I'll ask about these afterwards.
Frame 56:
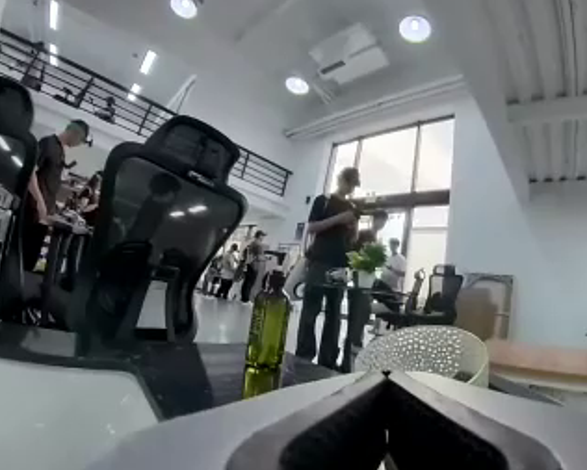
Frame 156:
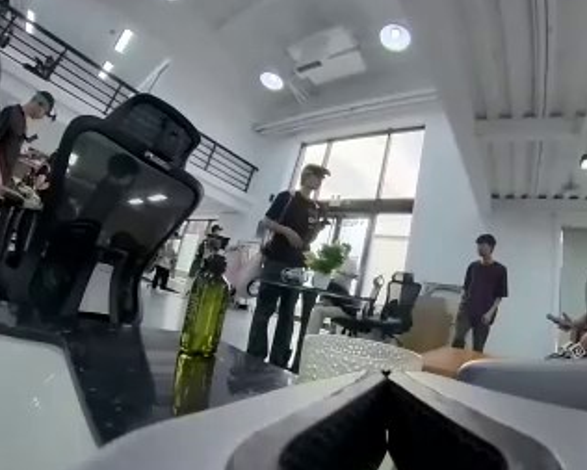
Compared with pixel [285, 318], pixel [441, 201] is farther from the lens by one hundred seventy-six centimetres.
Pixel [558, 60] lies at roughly one hundred thirty centimetres from the camera.
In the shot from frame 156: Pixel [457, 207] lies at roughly three hundred ninety-two centimetres from the camera.
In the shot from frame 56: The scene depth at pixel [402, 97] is four hundred forty-nine centimetres.
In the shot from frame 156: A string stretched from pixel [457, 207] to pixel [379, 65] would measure two hundred eighty-four centimetres.
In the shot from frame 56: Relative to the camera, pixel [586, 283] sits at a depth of two hundred forty-one centimetres.
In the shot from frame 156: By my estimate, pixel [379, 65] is four hundred thirty centimetres from the camera.
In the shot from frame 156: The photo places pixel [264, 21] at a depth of four hundred twenty-two centimetres.
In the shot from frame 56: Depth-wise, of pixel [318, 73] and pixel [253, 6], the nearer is pixel [253, 6].
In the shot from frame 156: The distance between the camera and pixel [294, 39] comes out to four hundred forty-two centimetres.
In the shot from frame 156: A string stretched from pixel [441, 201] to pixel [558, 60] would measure two hundred ninety-seven centimetres.
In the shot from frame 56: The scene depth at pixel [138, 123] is five hundred thirty-nine centimetres.
